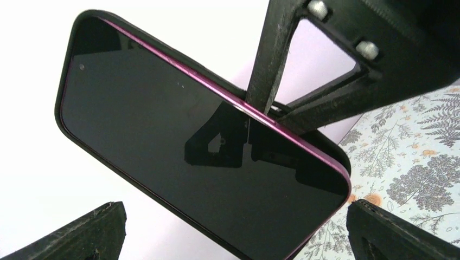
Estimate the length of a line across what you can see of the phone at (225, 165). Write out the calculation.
Real size ~ 14.9 cm
Endpoints: (66, 55), (316, 228)
Size in the image = sqrt((316 - 66)**2 + (228 - 55)**2) = 304 px
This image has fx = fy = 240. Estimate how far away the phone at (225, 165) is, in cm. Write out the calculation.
Distance from the camera = focal length * real size / size in the image = 240 * 14.9 / 304 = 11.8 cm
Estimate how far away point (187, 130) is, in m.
0.11
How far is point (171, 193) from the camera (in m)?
0.12
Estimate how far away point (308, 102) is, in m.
0.11
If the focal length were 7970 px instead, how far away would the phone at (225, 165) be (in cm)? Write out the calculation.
Distance from the camera = focal length * real size / size in the image = 7970 * 14.9 / 304 = 390.6 cm
